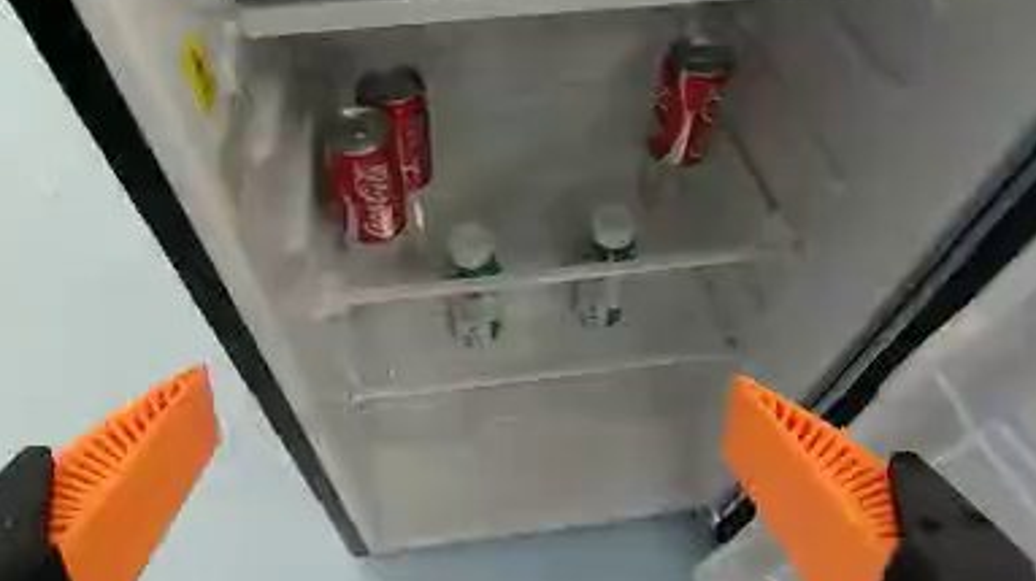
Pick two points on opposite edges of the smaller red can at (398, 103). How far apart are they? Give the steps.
True span: about 9.1 cm
Edge pixels: (379, 71), (432, 162)
Span in pixels = sqrt((432 - 379)^2 + (162 - 71)^2) = 105 px
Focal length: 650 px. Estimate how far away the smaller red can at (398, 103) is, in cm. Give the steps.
Depth = focal length * true span / span in pixels = 650 * 9.1 / 105 = 56.3 cm
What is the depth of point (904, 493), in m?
0.124
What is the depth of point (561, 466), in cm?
79.6
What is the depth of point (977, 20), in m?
0.340
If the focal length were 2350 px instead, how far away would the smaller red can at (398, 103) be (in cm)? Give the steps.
Depth = focal length * true span / span in pixels = 2350 * 9.1 / 105 = 203.7 cm
